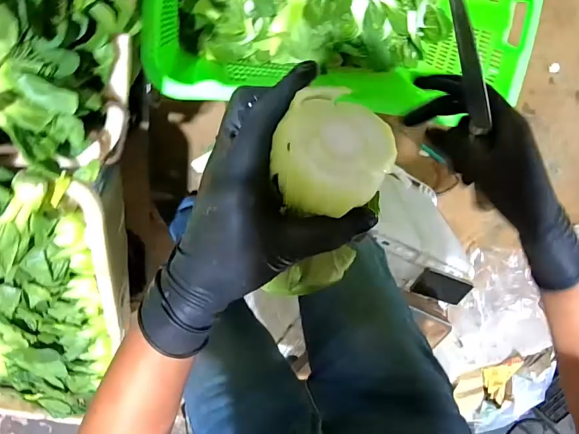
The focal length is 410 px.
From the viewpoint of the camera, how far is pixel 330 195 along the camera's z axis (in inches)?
7.22

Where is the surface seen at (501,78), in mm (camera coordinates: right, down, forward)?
(417, -284, 702)

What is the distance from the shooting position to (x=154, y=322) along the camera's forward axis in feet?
0.76

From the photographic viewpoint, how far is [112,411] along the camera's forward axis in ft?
0.79

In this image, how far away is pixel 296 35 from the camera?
74.8 cm

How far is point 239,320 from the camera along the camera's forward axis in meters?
0.64

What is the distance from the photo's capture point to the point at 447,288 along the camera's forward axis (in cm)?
92.6

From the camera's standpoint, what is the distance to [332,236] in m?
0.21

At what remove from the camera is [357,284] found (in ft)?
1.80

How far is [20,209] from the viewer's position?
1.484 ft

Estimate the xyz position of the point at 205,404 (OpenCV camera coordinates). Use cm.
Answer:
(-11.1, 24.6, 49.3)

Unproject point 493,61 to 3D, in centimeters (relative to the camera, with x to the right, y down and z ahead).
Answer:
(43.9, -34.9, 76.6)

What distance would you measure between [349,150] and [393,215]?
28.62 inches
